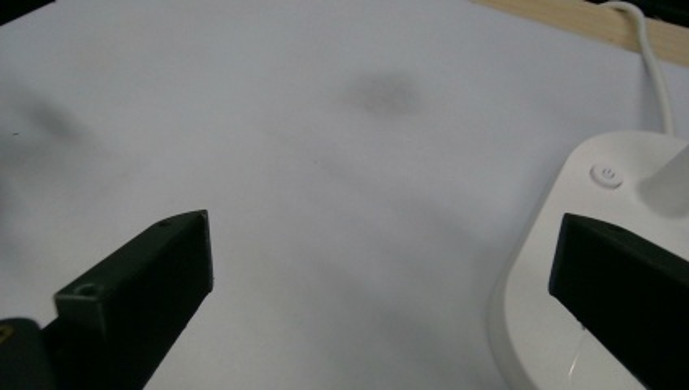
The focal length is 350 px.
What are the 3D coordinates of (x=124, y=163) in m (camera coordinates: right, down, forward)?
(-0.171, -0.024, 0.274)

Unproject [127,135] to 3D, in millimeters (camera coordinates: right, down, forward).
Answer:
(-179, -49, 290)

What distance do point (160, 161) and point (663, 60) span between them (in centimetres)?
40.5

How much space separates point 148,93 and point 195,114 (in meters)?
0.06

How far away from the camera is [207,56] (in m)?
0.34

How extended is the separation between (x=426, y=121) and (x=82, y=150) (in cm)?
27.8

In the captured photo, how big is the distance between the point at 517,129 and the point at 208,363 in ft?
0.83

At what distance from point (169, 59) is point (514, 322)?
36.0cm

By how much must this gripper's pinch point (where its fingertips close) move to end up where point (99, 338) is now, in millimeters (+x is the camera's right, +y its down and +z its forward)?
(-49, 17, -55)

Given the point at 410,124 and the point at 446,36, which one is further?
the point at 446,36

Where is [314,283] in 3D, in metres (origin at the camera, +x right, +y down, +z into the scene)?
(-0.017, 0.053, 0.209)

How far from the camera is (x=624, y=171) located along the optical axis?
0.644 ft

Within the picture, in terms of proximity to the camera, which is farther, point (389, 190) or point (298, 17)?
point (298, 17)

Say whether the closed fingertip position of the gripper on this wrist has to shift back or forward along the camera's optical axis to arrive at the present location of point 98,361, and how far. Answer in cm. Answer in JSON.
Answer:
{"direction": "back", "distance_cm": 5.4}

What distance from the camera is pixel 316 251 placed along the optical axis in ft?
0.72

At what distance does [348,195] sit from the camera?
23.9cm

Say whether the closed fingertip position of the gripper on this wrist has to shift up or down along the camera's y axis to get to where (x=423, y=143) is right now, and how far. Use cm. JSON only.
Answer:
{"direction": "up", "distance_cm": 4.3}

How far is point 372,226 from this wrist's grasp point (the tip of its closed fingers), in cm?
11.4

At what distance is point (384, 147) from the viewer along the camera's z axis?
258 mm

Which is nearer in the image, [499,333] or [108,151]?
[499,333]

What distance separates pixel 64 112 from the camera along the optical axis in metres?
0.31

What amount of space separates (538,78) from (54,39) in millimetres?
485

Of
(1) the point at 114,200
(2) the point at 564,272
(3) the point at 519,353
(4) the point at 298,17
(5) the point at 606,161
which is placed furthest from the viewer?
(4) the point at 298,17

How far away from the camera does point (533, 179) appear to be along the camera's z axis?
0.23m

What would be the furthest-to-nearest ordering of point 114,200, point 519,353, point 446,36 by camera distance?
point 446,36
point 114,200
point 519,353

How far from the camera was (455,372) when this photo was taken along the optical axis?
177 millimetres

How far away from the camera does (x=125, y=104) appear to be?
0.31 meters
